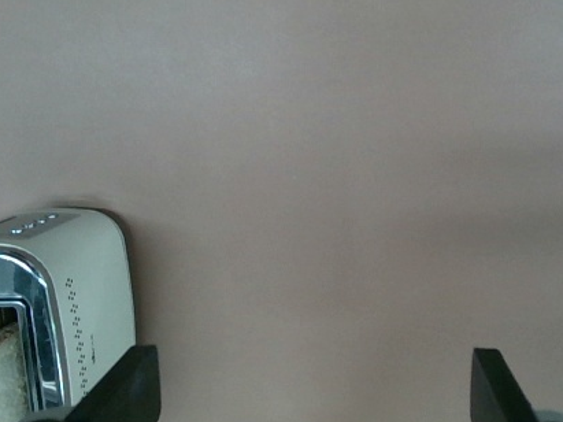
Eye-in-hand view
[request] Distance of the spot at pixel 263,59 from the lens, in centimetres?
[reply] 61
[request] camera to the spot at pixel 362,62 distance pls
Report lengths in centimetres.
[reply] 59
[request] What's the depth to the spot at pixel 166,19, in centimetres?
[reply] 61
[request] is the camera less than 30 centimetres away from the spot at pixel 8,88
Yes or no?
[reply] no
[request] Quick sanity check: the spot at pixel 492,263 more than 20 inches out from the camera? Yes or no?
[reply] yes
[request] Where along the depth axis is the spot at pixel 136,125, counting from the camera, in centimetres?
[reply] 64
